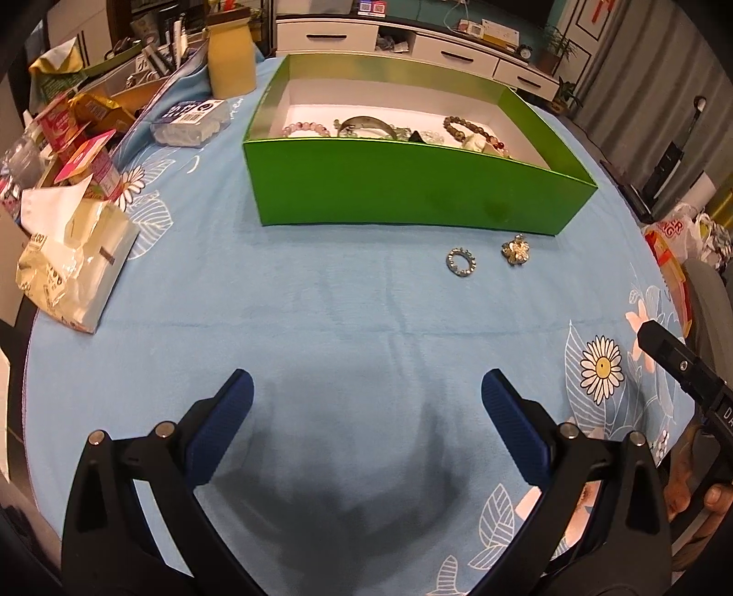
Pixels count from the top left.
1. Compute the depth of the spot at column 405, row 446 in camera coordinates. Reply in plain English.
I'd estimate 13.6 centimetres.
2. Compute the depth of the white packet seen at column 193, row 122 in camera coordinates. Reply in plain English.
I'd estimate 20.9 centimetres.
3. Compute the depth of the green box seen at column 412, row 184 in camera coordinates. Reply in plain English.
I'd estimate 17.0 centimetres.
4. Compute the depth of the gold flower brooch seen at column 516, row 249 in camera coordinates. Reply in plain English.
I'd estimate 19.9 centimetres.
